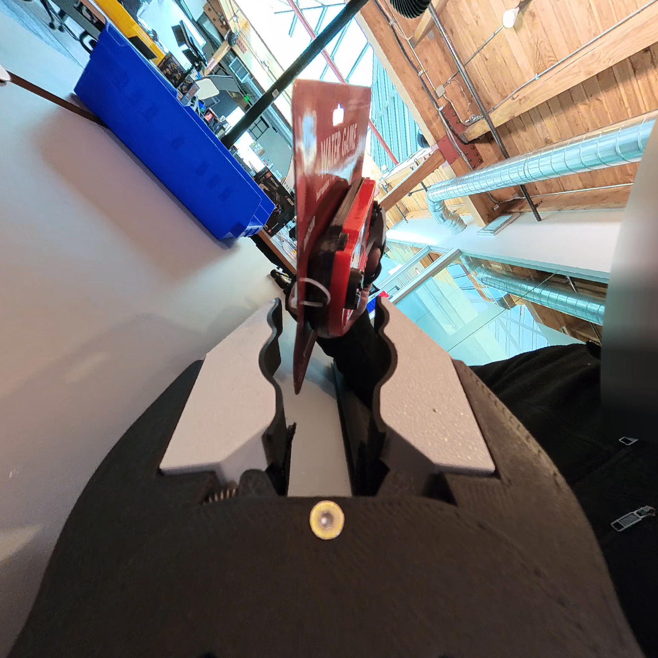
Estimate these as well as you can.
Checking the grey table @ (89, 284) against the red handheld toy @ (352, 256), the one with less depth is the red handheld toy.
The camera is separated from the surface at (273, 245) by 165.0 cm.
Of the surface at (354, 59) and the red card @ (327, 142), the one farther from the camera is the surface at (354, 59).
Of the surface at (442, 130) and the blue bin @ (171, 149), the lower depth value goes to the blue bin @ (171, 149).
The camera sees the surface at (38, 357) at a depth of 12.8 cm.
